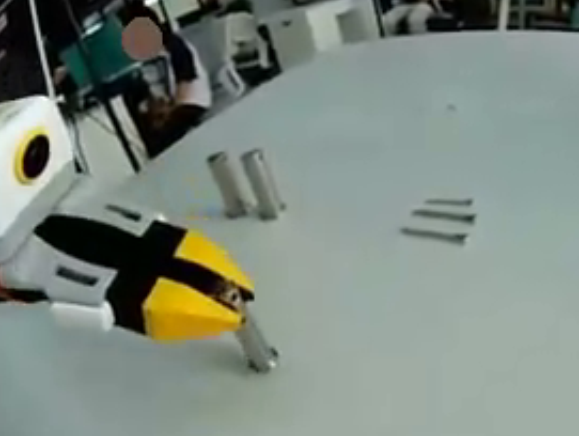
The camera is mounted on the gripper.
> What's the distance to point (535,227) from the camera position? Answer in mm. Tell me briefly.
Relative to the camera, point (535,227) sits at a depth of 293 mm.
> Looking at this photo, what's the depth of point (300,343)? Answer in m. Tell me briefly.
Measured from the camera, point (300,343) is 0.273 m away.
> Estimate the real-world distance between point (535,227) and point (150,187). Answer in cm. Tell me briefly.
As the crow flies, point (535,227) to point (150,187) is 52.1 cm.
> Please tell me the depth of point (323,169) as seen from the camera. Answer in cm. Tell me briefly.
Point (323,169) lies at roughly 48.2 cm from the camera.
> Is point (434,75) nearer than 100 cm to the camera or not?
yep
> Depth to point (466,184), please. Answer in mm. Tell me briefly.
The camera sees point (466,184) at a depth of 370 mm.
